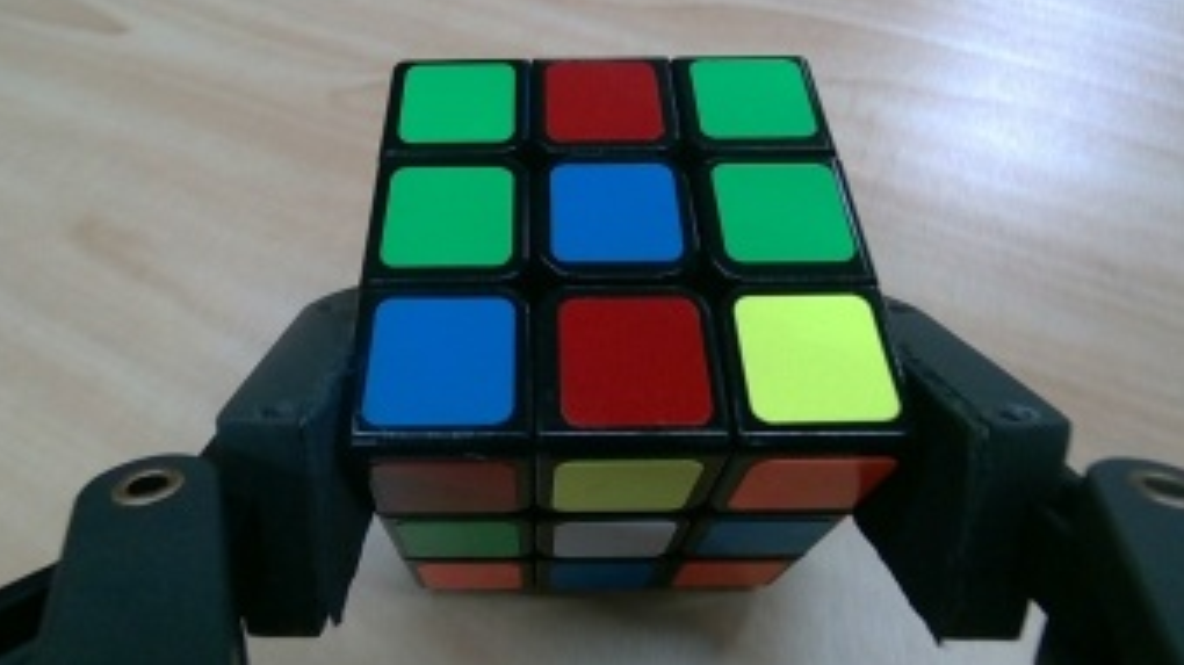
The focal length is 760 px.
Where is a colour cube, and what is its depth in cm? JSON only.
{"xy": [628, 384], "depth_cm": 7.1}
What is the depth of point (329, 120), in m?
0.176
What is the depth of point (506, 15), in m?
0.193
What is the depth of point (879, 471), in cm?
7.2
